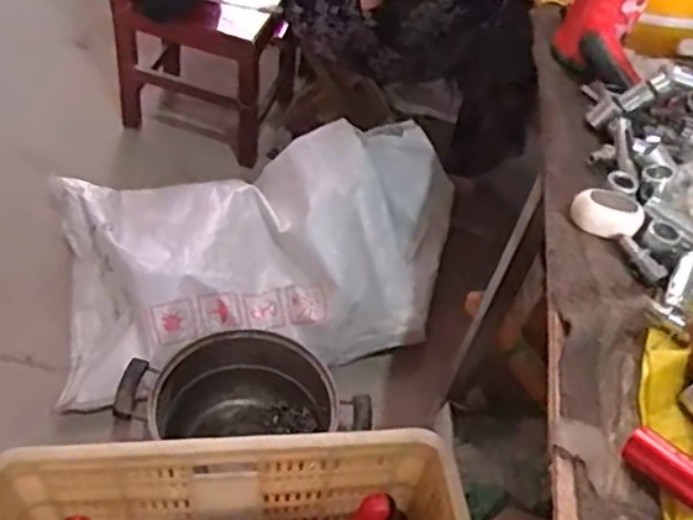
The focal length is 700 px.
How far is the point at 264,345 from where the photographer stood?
108.8 centimetres

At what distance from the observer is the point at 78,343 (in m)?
1.180

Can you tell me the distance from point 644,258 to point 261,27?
1077 mm

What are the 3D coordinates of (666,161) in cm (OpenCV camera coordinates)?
(31.6, -9.7, 71.8)

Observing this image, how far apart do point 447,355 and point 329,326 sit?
0.230m

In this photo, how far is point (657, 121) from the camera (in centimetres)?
77.9

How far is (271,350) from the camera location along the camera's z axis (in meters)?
1.098

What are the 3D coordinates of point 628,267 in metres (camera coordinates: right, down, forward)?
(0.261, 0.008, 0.668)

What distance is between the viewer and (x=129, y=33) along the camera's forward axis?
1502mm

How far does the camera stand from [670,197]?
0.721m

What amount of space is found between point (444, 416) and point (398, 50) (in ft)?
2.135

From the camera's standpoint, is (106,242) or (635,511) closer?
(635,511)

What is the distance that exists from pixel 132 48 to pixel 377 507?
1.131 metres

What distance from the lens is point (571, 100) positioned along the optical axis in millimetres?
838

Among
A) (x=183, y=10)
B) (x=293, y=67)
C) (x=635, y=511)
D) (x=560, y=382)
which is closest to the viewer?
(x=635, y=511)

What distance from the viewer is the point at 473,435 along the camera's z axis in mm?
1144

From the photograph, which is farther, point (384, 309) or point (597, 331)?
point (384, 309)

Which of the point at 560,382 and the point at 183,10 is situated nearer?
the point at 560,382

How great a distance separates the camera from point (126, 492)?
2.705 feet

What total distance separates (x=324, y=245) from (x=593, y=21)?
556 mm

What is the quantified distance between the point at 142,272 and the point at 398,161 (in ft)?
1.900

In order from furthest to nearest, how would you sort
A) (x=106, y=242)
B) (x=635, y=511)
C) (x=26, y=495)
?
(x=106, y=242)
(x=26, y=495)
(x=635, y=511)

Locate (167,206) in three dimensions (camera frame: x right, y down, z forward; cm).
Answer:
(-34.0, -9.8, 130.4)
